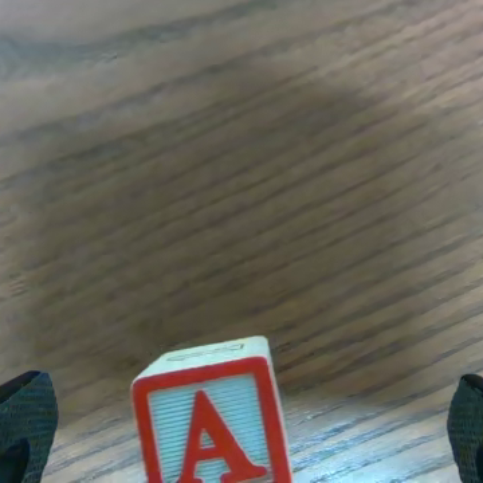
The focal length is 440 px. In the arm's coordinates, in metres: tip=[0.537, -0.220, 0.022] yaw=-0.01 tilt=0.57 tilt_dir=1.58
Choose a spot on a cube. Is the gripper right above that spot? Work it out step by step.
Cube: pixel (212, 419)
Where the gripper would land: (244, 396)
Offset right in the image ≈ -0.007 m
Offset up in the image ≈ -0.004 m
Image right, in the arm's axes = (cos(yaw), sin(yaw)) = (cos(-0.01), sin(-0.01)) = (1.000, -0.010)
Image up, in the arm's axes = (-sin(yaw), cos(yaw)) = (0.010, 1.000)
Move = offset right × image right + offset up × image up = -0.007 × (1.000, -0.010) + (-0.004) × (0.010, 1.000) = (-0.007, -0.004) m
Target = tip + move = (0.537, -0.220) + (-0.007, -0.004) = (0.530, -0.224) m
Length of the move = √((-0.007)² + (-0.004)²) = 0.008 m
Lined up (within 0.02 m)? 0.008 < 0.02, so yes
